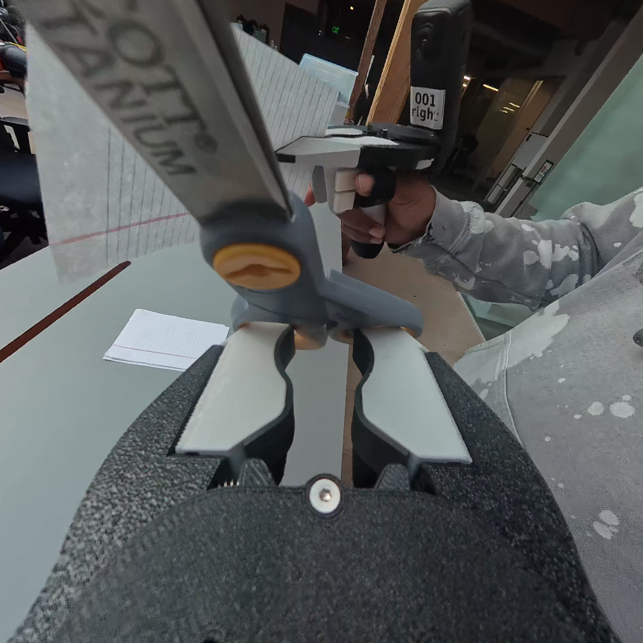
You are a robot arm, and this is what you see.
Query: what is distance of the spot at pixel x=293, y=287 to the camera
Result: 8.3 centimetres
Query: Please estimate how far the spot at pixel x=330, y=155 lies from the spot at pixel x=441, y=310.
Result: 242.7 centimetres
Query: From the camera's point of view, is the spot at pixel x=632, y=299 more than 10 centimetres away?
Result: yes
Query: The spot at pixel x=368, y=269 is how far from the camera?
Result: 255.4 centimetres
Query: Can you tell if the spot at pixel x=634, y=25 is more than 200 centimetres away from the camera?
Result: yes
